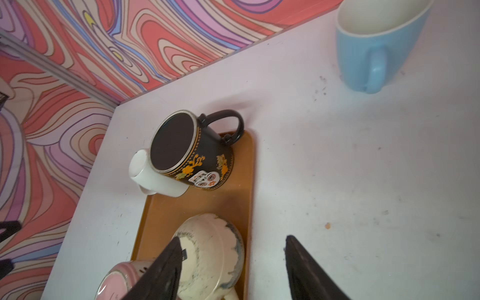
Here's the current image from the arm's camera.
[INFO] fingertip approach offset of the white mug at (154, 182) (m): 0.186
[INFO] end effector to the blue mug at (362, 44) axial (m): 0.146
[INFO] EE-frame delta to the handle at (375, 82) (m; use signs: + is left and down and forward): -0.157, -0.067, 0.125
[INFO] horizontal and vertical gripper correction for the blue mug at (362, 44) (m; positive means left and down): -0.145, -0.101
[INFO] lateral correction for the white mug at (154, 182) (m; use signs: + is left): 0.135
